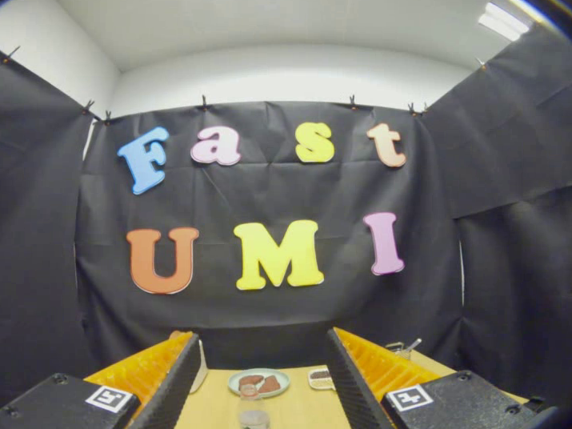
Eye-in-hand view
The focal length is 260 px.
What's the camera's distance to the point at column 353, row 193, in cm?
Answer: 108.8 centimeters.
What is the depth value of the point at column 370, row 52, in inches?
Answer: About 75.8 inches from the camera.
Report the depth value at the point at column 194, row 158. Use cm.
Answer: Close to 106.8 centimeters.
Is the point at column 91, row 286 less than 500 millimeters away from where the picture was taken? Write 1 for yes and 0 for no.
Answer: 0
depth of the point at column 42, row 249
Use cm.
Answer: Looks like 64.5 centimeters.
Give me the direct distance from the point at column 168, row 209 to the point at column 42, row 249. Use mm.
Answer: 589 millimeters
